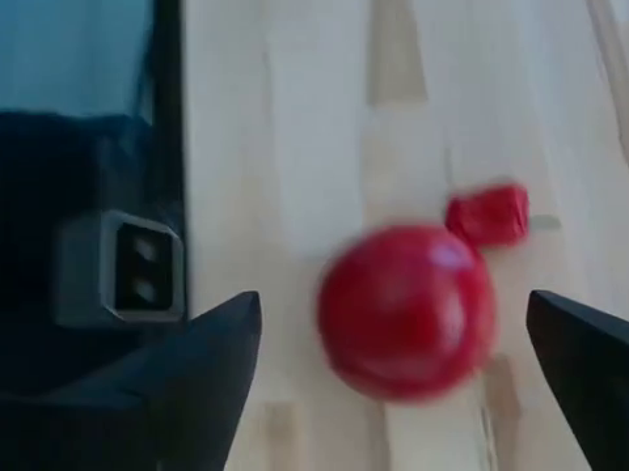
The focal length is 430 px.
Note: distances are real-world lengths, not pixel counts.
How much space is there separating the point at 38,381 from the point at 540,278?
25.2cm

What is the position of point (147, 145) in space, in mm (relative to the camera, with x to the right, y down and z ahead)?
(-88, -48, 238)

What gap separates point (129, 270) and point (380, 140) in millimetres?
125

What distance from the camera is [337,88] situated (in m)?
0.21

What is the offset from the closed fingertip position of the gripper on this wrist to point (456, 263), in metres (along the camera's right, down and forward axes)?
(0.027, -0.009, 0.035)

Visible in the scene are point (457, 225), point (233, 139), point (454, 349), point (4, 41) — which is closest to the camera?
point (454, 349)

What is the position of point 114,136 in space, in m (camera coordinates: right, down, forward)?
(-0.109, -0.054, 0.246)

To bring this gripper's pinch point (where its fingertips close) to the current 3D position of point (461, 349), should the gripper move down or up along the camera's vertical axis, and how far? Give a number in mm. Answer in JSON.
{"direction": "down", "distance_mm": 19}

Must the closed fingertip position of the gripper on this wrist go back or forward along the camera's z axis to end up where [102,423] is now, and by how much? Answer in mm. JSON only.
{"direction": "back", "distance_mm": 55}

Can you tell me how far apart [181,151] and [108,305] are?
0.310 feet

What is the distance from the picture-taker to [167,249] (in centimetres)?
20.6

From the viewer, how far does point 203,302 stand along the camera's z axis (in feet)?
0.70

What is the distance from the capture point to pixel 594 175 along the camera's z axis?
17.4 cm

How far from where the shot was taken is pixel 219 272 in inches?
8.48

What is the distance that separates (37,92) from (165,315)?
0.17 m

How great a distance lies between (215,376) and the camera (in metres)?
0.08

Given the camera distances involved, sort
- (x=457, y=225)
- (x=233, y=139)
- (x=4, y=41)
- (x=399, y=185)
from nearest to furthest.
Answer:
(x=457, y=225) < (x=399, y=185) < (x=233, y=139) < (x=4, y=41)

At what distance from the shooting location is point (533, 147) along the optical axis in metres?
0.18

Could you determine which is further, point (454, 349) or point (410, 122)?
point (410, 122)

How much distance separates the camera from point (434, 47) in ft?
0.67

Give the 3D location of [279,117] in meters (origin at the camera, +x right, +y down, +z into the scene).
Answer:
(-0.017, -0.061, 0.221)

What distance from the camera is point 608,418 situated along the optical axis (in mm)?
72

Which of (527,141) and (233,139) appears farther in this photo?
(233,139)

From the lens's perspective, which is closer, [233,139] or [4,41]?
[233,139]

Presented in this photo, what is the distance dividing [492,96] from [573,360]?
0.15 meters

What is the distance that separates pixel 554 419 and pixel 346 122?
0.16 meters

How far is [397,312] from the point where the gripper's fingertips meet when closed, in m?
0.03
